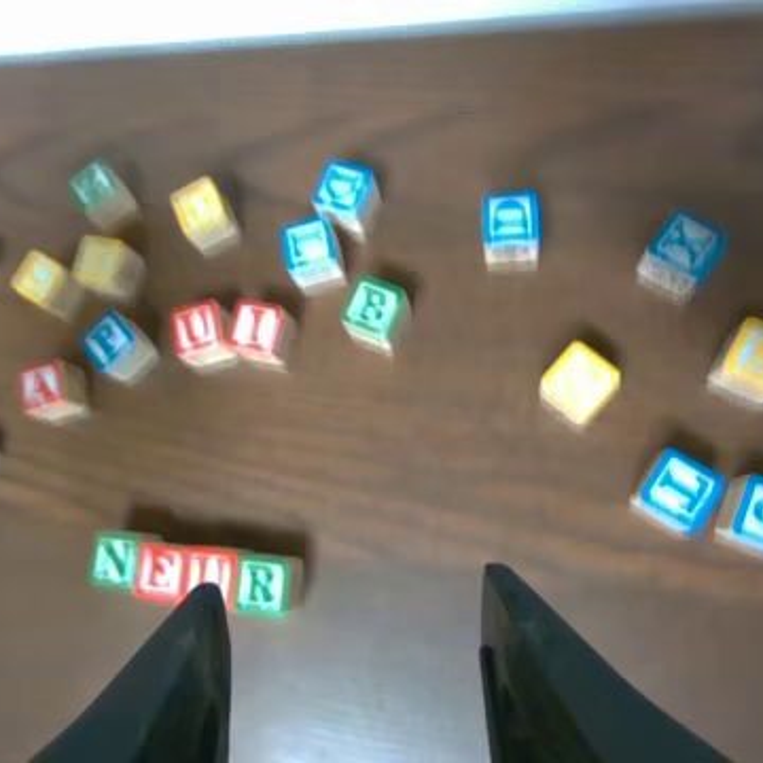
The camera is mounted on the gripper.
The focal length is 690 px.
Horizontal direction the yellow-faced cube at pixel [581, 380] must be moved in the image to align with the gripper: left.
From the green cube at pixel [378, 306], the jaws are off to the left as seen in the photo.
